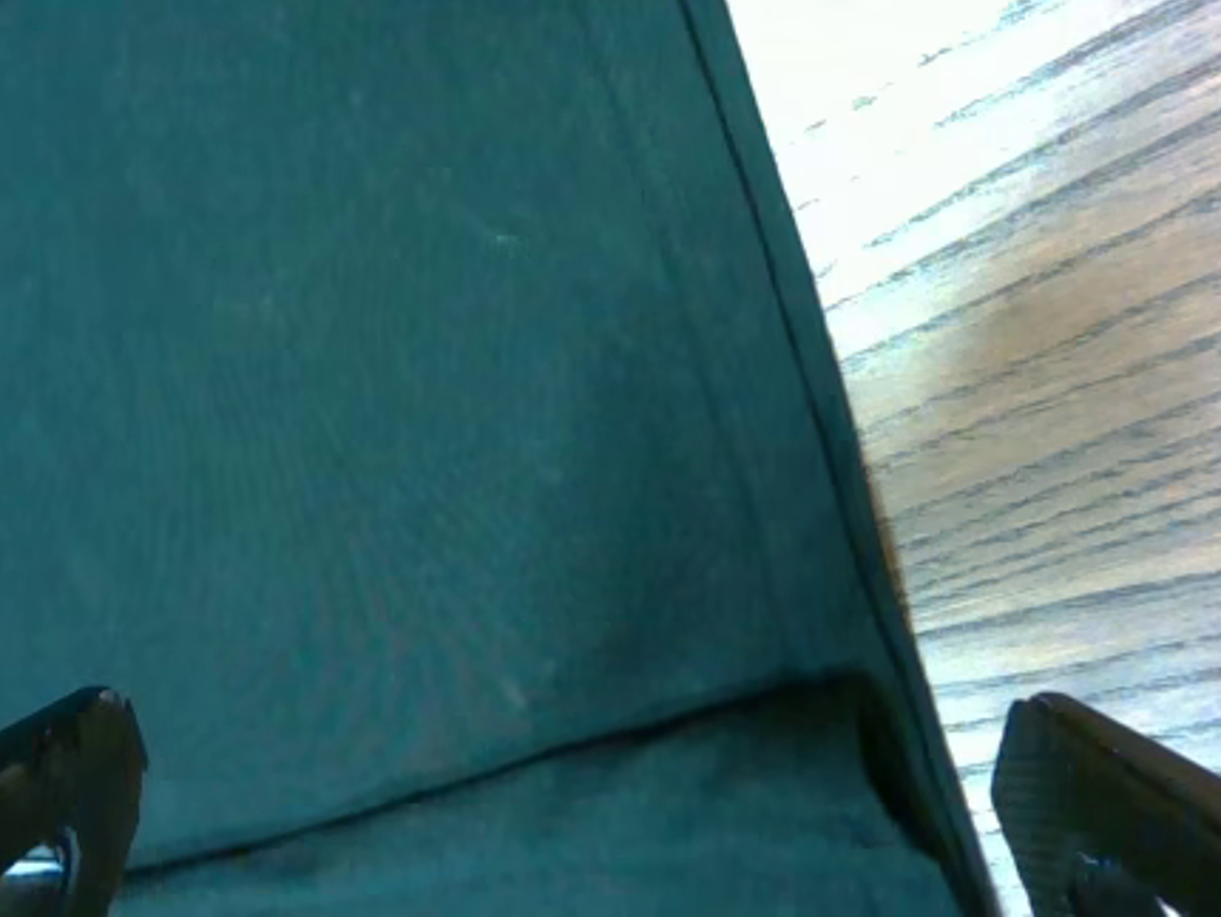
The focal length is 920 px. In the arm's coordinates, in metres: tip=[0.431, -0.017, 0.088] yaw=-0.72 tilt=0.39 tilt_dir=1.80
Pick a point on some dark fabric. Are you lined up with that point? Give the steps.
Dark fabric: pixel (251, 364)
Where the gripper would land: (723, 489)
Error right in the image ≈ -0.110 m
Error up in the image ≈ 0.018 m
Image right, in the arm's axes = (cos(yaw), sin(yaw)) = (cos(-0.72), sin(-0.72)) = (0.752, -0.659)
Image up, in the arm's axes = (-sin(yaw), cos(yaw)) = (0.659, 0.752)
Move = error right · image right + error up · image up = -0.110 · (0.752, -0.659) + 0.018 · (0.659, 0.752) = (-0.071, 0.086) m
Target = tip + move = (0.431, -0.017) + (-0.071, 0.086) = (0.360, 0.069) m
Length of the move = √((-0.071)² + 0.086²) = 0.112 m
Lined up (within 0.02 m)? 0.112 ≥ 0.02, so no
